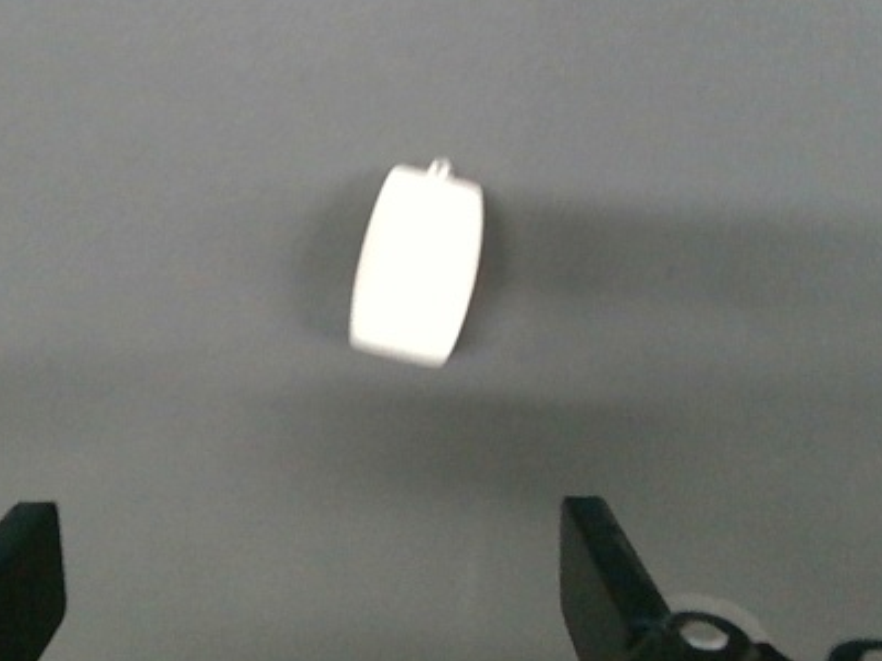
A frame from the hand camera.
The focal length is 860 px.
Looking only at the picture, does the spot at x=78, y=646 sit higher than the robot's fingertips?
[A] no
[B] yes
A
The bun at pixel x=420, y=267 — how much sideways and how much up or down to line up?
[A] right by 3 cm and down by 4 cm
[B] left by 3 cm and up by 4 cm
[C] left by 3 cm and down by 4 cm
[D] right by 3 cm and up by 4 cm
D
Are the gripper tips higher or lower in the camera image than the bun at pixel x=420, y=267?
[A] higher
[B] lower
B
